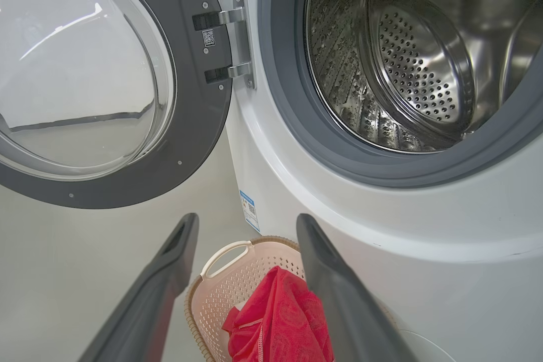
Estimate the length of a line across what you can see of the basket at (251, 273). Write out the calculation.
Real size: about 20.8 cm
Opposite edges: (195, 339), (283, 238)
Size in the image = sqrt((283 - 195)^2 + (339 - 238)^2) = 134 px
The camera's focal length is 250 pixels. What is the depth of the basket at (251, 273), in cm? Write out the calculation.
Depth = focal length * real size / size in the image = 250 * 20.8 / 134 = 38.8 cm
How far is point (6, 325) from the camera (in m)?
0.50
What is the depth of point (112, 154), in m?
0.38
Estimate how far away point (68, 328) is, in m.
0.48
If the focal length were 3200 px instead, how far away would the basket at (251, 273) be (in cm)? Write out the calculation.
Depth = focal length * real size / size in the image = 3200 * 20.8 / 134 = 496.7 cm
